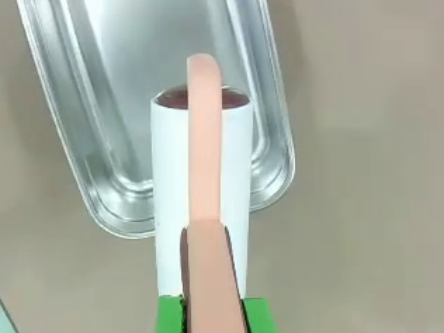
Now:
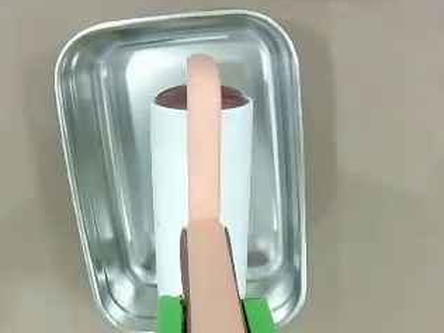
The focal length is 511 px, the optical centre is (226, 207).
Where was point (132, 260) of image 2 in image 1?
[116, 170]
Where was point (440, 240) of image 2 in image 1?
[414, 101]
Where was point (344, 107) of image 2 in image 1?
out of view
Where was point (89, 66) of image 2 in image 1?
out of view
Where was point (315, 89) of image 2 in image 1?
out of view
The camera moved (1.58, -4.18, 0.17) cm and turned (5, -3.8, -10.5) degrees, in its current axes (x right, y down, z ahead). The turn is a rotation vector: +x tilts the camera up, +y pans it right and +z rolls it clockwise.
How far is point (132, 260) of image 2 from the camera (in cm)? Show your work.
In image 1: (116, 170)
Lens distortion: small
With the camera's turn undone = (116, 170) rotated by (-5, 3.8, 10.5) degrees = (156, 199)
Shift in y = 199 - 260 = -61 px
Pixels from centre = 199 - 207 = -8 px
Depth = (focal length * move down - pixels from centre * move ahead) / shift = (511 * (-4.18) - (-8) * 0.17) / (-61) = (-2135.98 - (-1.36)) / (-61) = -2134.62 / (-61) = 35.0 cm
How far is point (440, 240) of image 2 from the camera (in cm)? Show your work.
In image 1: (414, 101)
Lens distortion: too large to triangulate
Depth by eye ≈ 33.6 cm
